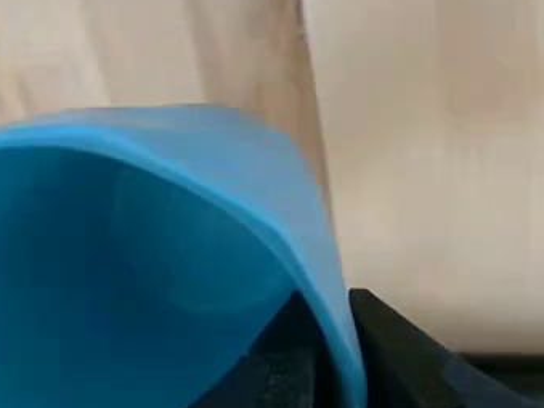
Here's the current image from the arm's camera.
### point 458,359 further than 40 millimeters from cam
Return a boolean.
true

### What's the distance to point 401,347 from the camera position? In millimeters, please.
~77 millimeters

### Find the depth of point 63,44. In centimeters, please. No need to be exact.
~23 centimeters

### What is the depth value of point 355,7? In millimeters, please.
~184 millimeters

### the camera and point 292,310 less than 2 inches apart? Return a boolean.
false

